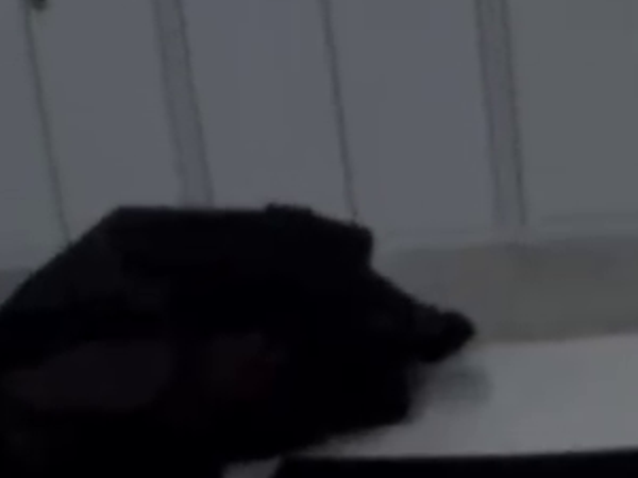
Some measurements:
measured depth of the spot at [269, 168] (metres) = 3.69
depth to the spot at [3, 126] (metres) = 3.83
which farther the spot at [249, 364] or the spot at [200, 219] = spot at [200, 219]
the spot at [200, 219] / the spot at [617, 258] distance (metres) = 2.48
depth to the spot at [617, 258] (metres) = 3.34
